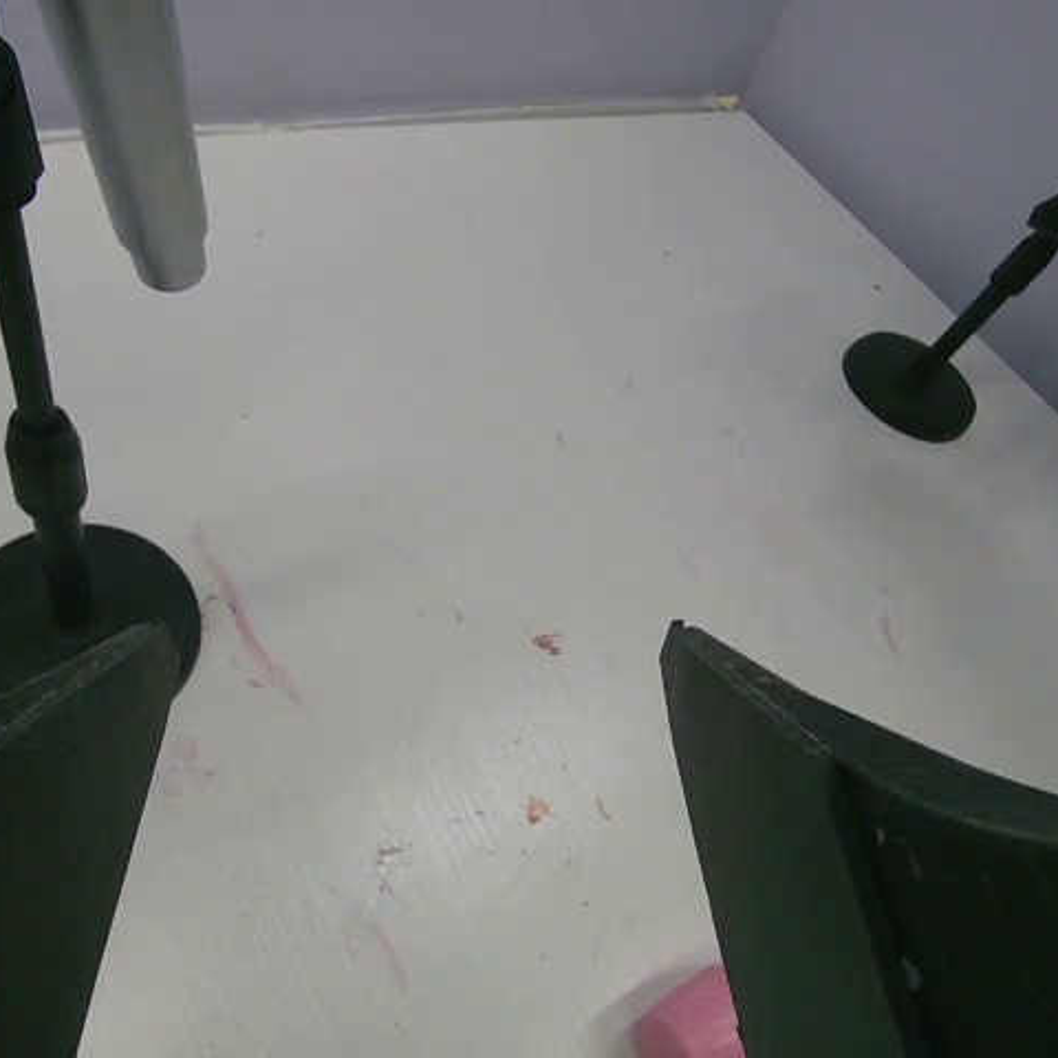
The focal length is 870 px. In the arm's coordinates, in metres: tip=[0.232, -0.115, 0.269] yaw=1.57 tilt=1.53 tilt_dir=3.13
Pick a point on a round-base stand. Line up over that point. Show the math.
Round-base stand: pixel (3, 638)
Where the gripper would land: (277, 958)
Offset right in the image ≈ -0.136 m
Offset up in the image ≈ 0.118 m
Image right, in the arm's axes = (cos(yaw), sin(yaw)) = (cos(1.57), sin(1.57)) = (0.001, 1.000)
Image up, in the arm's axes = (-sin(yaw), cos(yaw)) = (-1.000, 0.001)
Move = offset right × image right + offset up × image up = -0.136 × (0.001, 1.000) + 0.118 × (-1.000, 0.001) = (-0.118, -0.136) m
Target = tip + move = (0.232, -0.115) + (-0.118, -0.136) = (0.114, -0.251) m
Distance to move = √((-0.118)² + (-0.136)²) = 0.180 m
Already lined up (within 0.02 m)? 0.180 ≥ 0.02, so no
